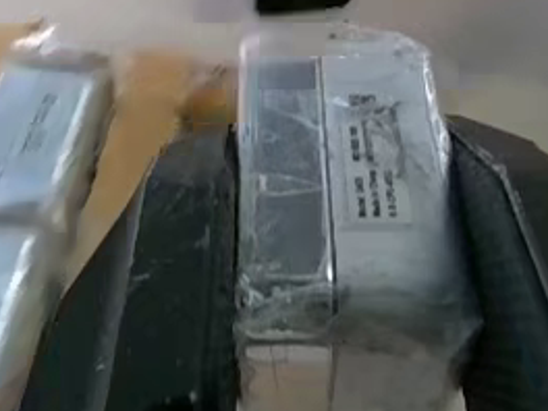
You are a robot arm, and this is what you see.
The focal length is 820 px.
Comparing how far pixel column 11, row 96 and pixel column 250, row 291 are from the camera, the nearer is pixel column 250, row 291.
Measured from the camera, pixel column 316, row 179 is 0.08 metres away.
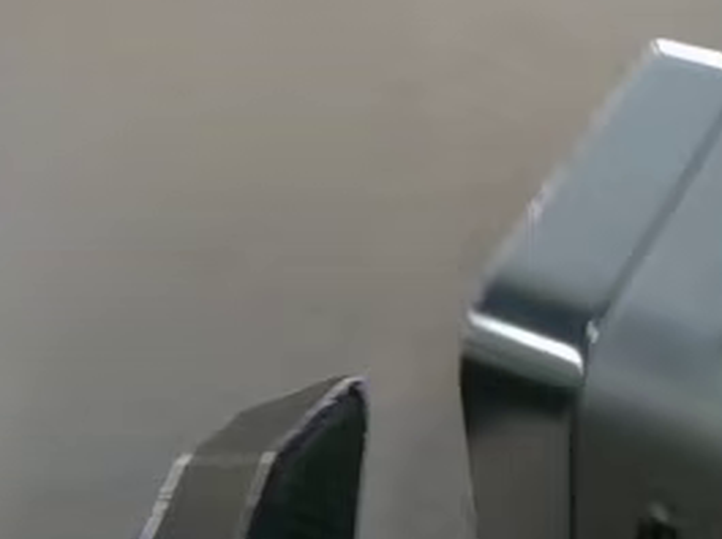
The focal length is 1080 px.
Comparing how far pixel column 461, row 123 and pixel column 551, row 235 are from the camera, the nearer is pixel column 551, row 235.
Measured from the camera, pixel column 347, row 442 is 0.10 metres away.
